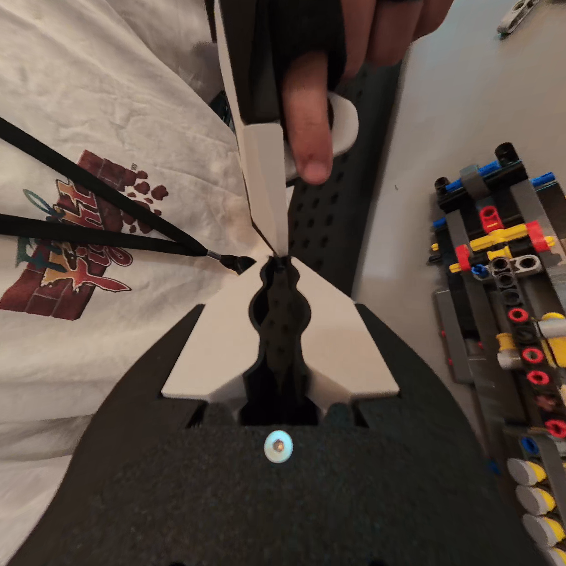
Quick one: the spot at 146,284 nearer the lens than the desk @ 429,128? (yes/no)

No.

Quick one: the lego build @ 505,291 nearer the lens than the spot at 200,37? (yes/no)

Yes.

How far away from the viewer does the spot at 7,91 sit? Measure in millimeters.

178 millimeters.

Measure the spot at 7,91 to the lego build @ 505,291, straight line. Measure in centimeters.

34.5 centimeters.

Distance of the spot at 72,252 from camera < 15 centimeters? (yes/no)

No.

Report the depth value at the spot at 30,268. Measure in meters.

0.190 meters.

